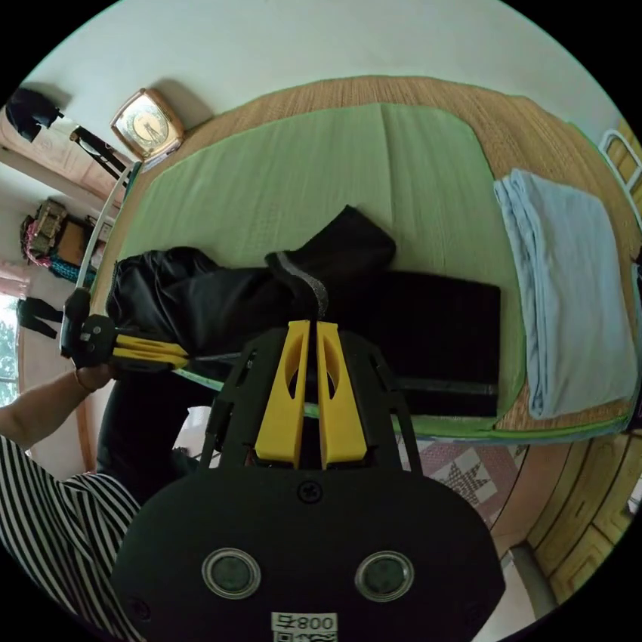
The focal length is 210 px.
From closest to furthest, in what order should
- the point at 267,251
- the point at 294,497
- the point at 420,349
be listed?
the point at 294,497 < the point at 420,349 < the point at 267,251

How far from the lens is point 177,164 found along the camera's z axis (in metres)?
0.690

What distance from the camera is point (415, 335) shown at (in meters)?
0.331

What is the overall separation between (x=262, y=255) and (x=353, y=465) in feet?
1.528

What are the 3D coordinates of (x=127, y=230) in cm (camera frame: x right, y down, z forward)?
(-94.4, -46.5, 72.3)

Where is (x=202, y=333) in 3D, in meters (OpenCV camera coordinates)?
(-0.269, 0.026, 0.434)

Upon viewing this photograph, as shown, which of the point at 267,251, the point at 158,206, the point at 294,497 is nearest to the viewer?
the point at 294,497

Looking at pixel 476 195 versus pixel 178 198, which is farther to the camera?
pixel 178 198

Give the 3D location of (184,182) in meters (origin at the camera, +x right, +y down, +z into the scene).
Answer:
(-0.523, -0.555, 0.628)

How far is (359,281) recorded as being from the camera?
1.178ft

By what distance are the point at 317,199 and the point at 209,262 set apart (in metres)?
0.300

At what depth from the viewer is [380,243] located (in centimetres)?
38.6

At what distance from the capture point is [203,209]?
55.6 centimetres

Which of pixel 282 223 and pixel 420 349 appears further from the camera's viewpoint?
pixel 282 223

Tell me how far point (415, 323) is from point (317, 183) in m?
0.388

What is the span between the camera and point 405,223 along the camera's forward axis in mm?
385

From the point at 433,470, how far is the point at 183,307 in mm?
1245

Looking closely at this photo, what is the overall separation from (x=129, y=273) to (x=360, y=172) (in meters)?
0.815

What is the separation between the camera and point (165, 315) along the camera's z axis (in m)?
0.486

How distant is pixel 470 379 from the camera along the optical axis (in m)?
0.295

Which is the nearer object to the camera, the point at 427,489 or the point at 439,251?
the point at 427,489

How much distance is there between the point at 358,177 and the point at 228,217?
1.160 feet

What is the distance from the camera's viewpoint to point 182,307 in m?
0.467
